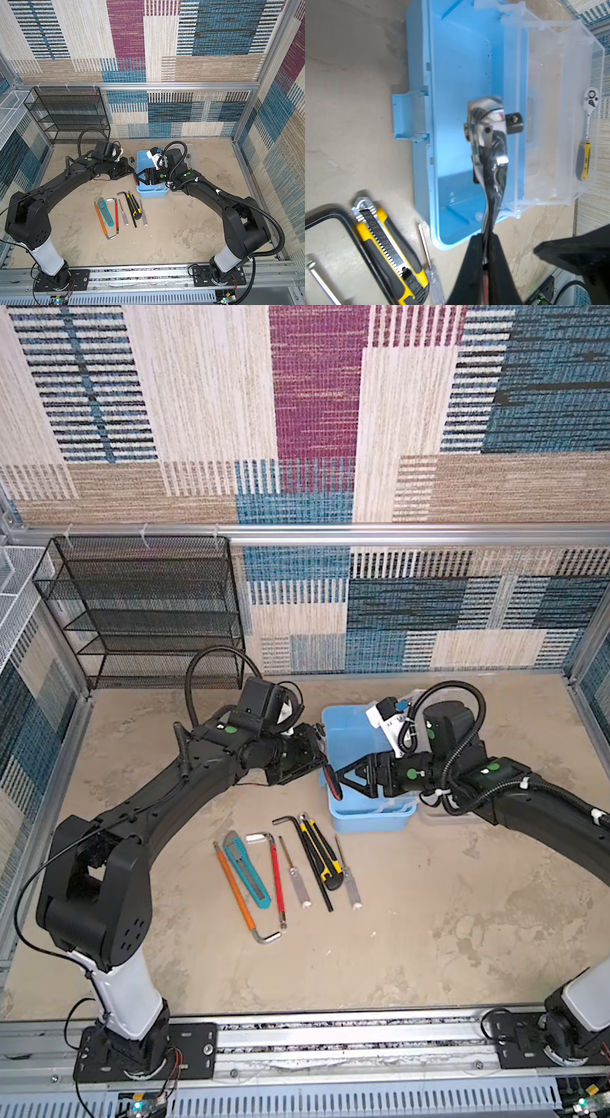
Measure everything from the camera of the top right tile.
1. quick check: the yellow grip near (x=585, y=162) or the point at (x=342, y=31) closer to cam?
The point at (x=342, y=31).
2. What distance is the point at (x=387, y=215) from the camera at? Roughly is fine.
9 inches.
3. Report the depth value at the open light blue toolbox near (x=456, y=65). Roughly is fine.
10 inches.
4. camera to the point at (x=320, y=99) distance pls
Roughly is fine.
7 inches.
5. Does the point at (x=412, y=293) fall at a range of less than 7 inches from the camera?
No.
